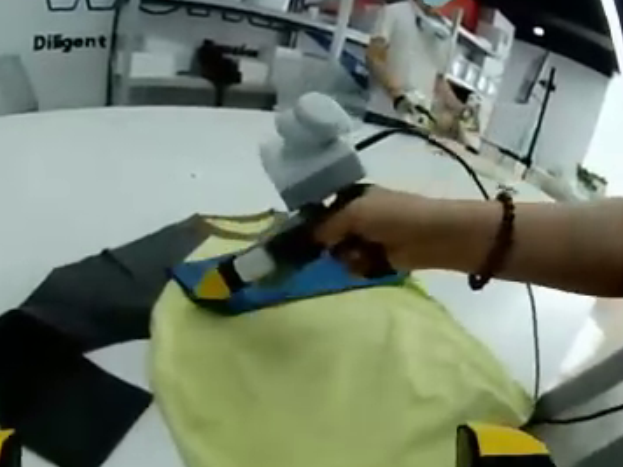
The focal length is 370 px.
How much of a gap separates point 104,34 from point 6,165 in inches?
85.08

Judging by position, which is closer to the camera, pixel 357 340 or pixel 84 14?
pixel 357 340

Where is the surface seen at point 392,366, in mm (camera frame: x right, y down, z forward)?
(82, 125, 336)

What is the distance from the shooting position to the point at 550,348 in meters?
0.448

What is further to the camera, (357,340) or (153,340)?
(357,340)

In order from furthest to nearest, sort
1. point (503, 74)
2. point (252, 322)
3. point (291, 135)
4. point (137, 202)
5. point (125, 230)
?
point (503, 74) → point (137, 202) → point (125, 230) → point (252, 322) → point (291, 135)

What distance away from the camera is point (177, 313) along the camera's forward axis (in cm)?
31.6

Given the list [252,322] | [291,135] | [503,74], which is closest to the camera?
[291,135]

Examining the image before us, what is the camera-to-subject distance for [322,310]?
383 mm

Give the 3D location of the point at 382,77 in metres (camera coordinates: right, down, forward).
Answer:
(0.369, -0.757, 1.688)

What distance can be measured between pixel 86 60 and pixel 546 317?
9.120 feet

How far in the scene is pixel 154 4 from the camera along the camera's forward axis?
2134 mm

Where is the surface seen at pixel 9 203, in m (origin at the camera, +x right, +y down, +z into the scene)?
(-0.419, -0.054, 0.396)

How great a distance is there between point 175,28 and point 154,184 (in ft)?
7.860

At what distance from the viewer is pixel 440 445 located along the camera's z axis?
268 millimetres

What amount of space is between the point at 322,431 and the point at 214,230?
0.291 meters

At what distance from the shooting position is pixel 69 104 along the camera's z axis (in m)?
2.072

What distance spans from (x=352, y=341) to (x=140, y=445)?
218 millimetres

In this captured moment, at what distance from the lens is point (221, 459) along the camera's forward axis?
21.1 cm

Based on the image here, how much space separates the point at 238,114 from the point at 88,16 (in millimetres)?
1814

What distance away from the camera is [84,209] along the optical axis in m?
0.434

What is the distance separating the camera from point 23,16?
61.46 inches

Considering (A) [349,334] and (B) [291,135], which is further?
(A) [349,334]
